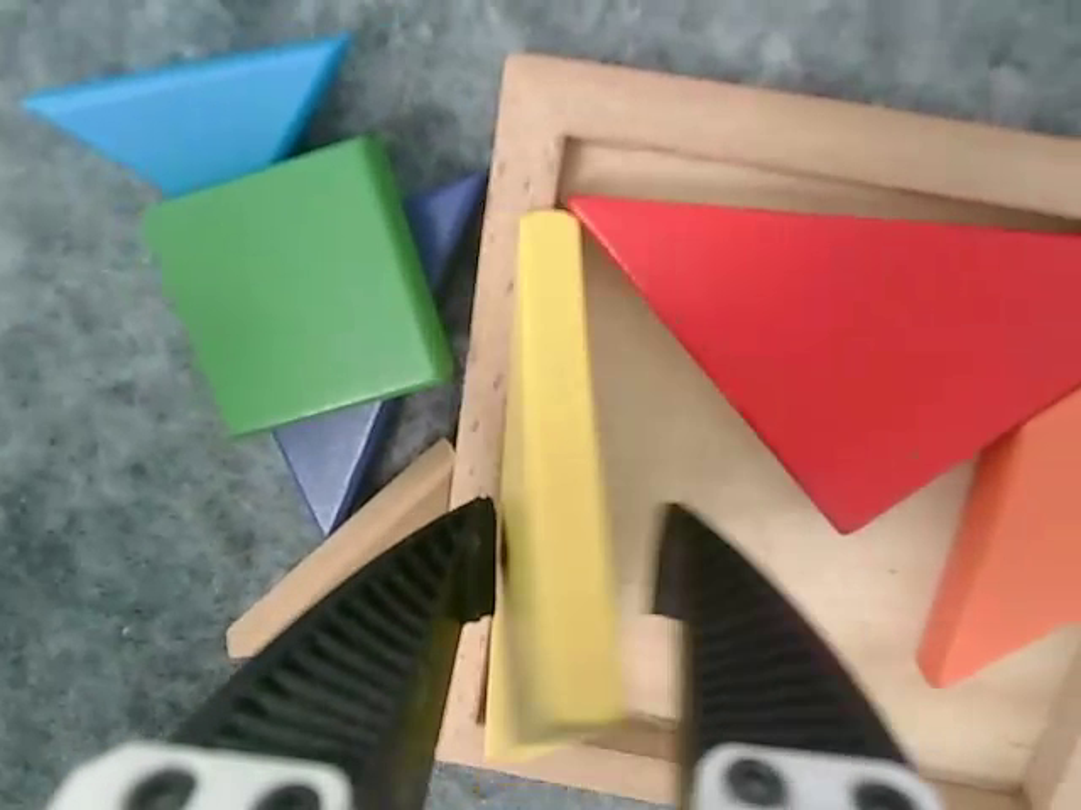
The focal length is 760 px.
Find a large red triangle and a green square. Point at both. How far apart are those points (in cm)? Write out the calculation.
Large red triangle: pixel (880, 346), depth ≈ 11.1 cm
Green square: pixel (294, 286), depth ≈ 10.9 cm
Offset in the image plane ≈ 8.5 cm
Depth offset = 11.1 - 10.9 = 0.2 cm
Distance = sqrt(offset in the image plane^2 + depth offset^2) = sqrt(8.5^2 + 0.2^2) = 8.5 cm
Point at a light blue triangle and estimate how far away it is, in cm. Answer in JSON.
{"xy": [193, 125], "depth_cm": 11.0}
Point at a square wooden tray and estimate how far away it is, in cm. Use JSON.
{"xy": [583, 127], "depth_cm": 10.7}
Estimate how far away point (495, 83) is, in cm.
11.4
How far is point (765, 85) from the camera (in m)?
0.11
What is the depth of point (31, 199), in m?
0.12
